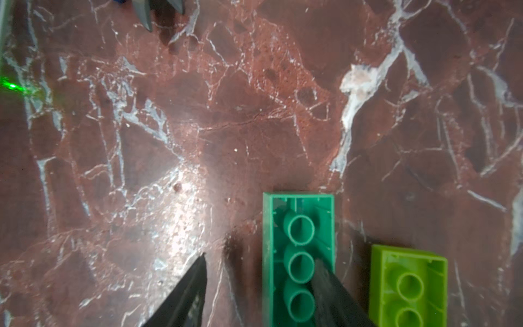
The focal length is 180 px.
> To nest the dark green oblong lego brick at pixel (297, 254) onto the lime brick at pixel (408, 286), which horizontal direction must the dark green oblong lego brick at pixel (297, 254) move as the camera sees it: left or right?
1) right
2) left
1
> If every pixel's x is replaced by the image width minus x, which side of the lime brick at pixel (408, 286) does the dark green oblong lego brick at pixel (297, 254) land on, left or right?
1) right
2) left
1
